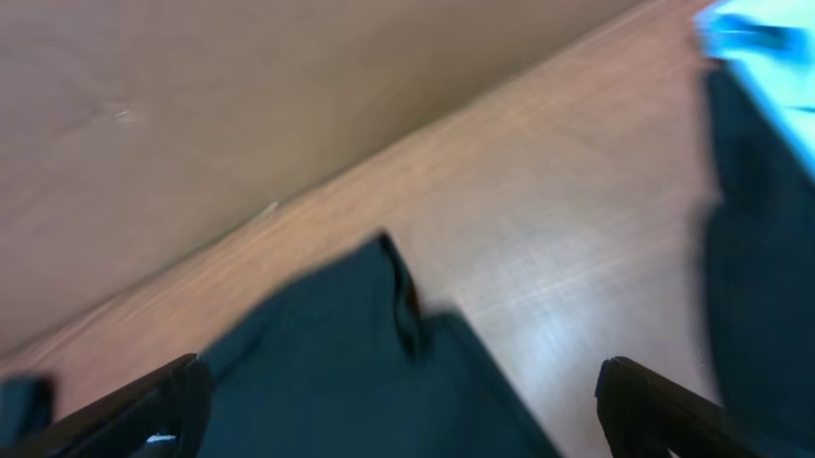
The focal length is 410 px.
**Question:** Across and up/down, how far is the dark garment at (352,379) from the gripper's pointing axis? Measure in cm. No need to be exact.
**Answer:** 4 cm left and 15 cm down

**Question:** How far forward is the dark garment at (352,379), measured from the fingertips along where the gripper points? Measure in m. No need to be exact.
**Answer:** 0.15 m

